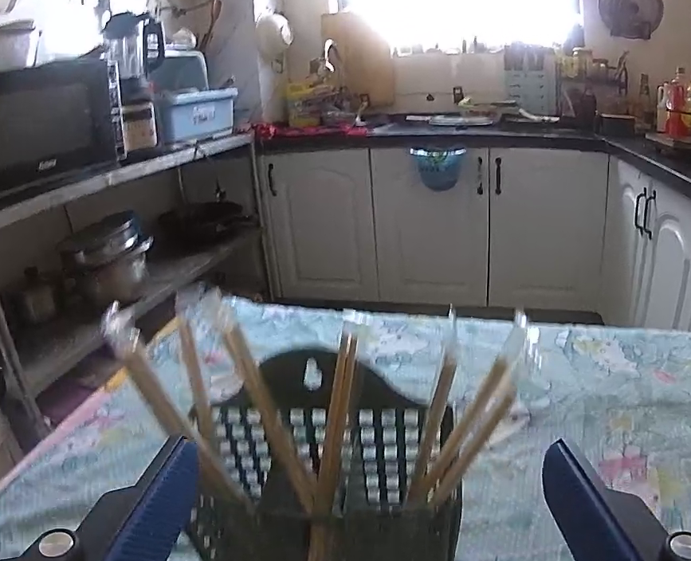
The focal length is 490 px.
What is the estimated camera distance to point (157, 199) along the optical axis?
5.846ft

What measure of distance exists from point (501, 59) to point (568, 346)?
1731 mm

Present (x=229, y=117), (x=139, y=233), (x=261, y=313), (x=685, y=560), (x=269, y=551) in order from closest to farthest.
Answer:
(x=685, y=560) → (x=269, y=551) → (x=261, y=313) → (x=139, y=233) → (x=229, y=117)

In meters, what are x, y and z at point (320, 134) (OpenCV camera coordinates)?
(-0.090, -0.515, 1.673)

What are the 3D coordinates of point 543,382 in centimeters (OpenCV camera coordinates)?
(21.3, 10.8, 48.7)

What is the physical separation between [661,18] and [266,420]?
222.1 cm

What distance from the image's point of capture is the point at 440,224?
1674 mm

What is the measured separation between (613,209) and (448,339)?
111.2 cm

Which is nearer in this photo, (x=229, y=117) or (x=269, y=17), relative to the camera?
(x=229, y=117)

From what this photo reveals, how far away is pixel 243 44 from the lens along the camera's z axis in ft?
6.129

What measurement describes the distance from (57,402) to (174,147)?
79.0 cm

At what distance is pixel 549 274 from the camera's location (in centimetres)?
162.3

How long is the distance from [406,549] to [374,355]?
13.29 inches

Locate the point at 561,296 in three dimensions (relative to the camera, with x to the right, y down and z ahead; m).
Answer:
(0.772, 0.048, 1.636)

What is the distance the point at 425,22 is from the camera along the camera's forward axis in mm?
1965

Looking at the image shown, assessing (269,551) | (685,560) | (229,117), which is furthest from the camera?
(229,117)

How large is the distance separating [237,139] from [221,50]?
588 millimetres

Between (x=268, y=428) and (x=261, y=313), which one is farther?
(x=261, y=313)

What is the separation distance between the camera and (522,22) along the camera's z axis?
6.052 ft

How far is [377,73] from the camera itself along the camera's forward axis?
6.620 feet

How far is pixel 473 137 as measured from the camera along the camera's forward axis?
5.009ft

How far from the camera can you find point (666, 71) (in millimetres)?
1605

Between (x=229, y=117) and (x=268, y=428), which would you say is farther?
(x=229, y=117)
